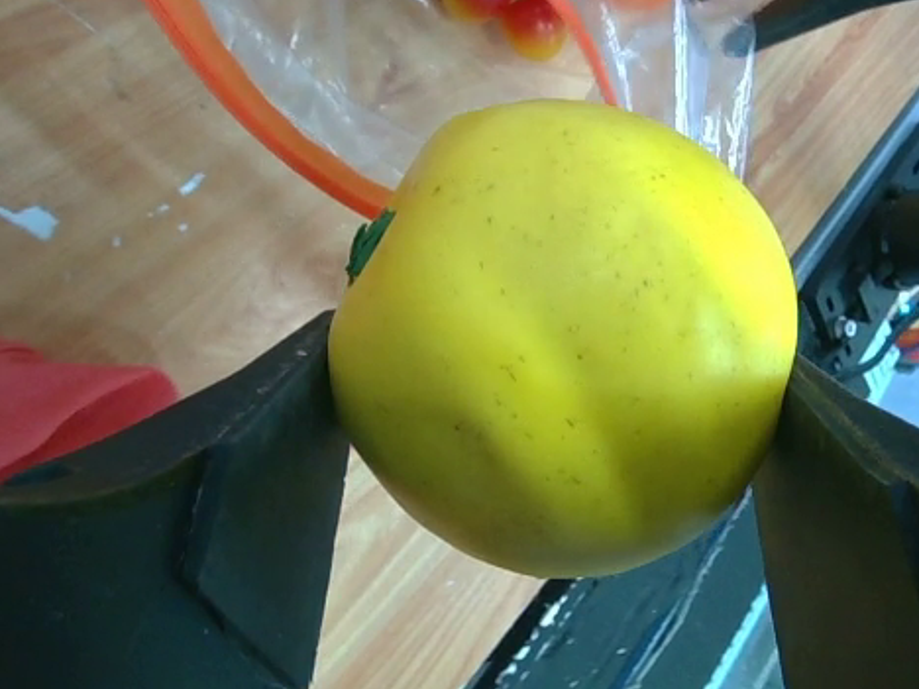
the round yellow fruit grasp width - 6.6 cm
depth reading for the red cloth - 17.1 cm
